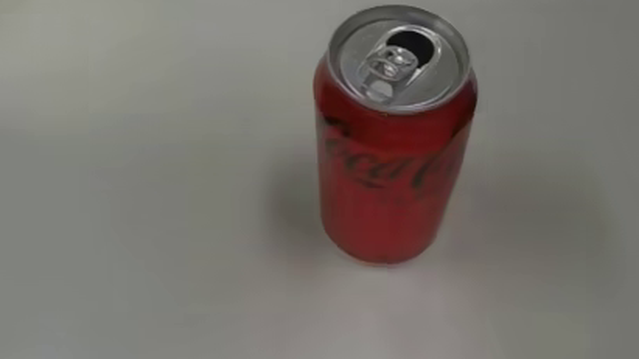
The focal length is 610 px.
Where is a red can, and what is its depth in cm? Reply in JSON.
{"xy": [394, 111], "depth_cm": 22.0}
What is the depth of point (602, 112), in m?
0.375
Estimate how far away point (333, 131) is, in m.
0.236
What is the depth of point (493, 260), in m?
0.323
